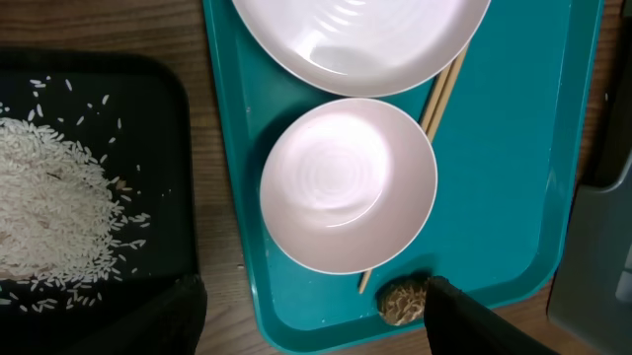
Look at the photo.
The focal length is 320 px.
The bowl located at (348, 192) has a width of 11.8 centimetres.
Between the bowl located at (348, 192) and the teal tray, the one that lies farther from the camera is the teal tray.
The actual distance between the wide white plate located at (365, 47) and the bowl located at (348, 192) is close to 10.7 centimetres.
